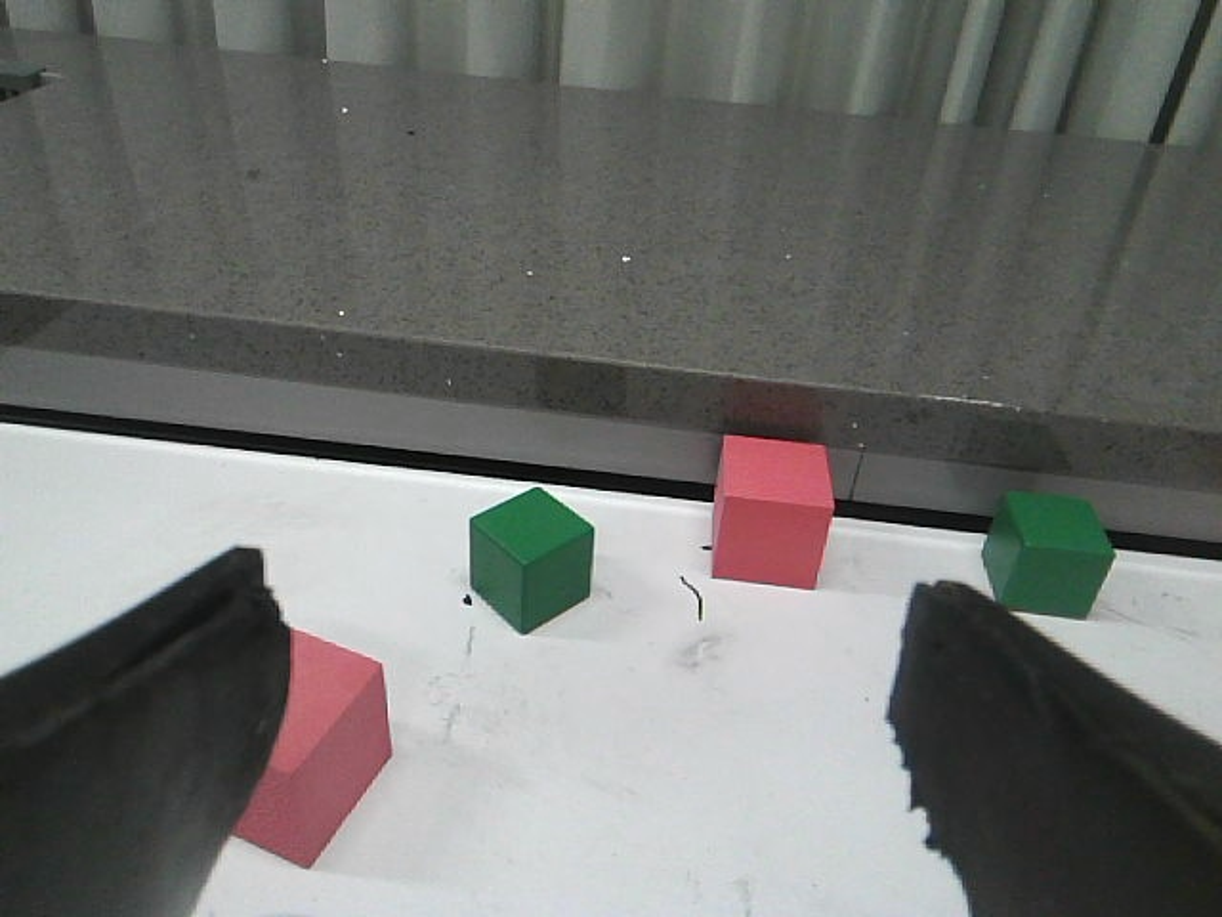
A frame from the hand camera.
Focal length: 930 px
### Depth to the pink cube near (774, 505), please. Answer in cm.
It's roughly 50.4 centimetres from the lens.

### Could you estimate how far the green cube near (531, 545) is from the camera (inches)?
Approximately 18.8 inches.

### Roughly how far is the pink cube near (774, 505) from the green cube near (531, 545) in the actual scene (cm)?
Roughly 13.2 centimetres.

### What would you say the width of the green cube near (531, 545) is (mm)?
About 72 millimetres.

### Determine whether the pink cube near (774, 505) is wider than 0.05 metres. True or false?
true

